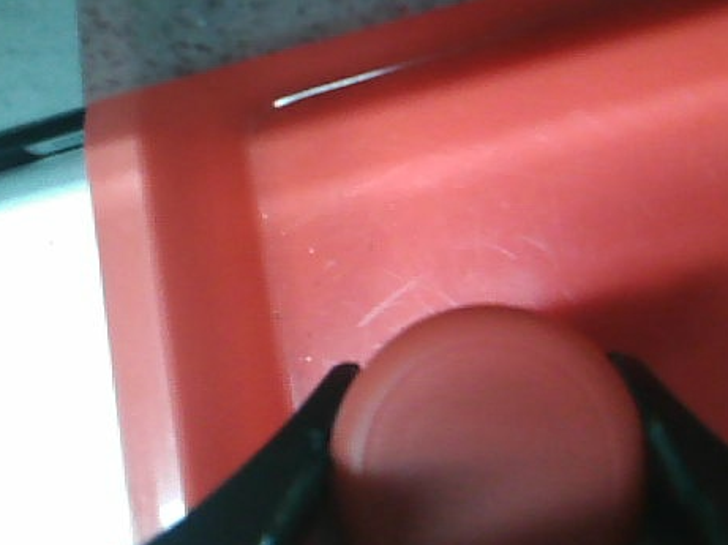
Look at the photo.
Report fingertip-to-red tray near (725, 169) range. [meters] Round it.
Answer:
0.09 metres.
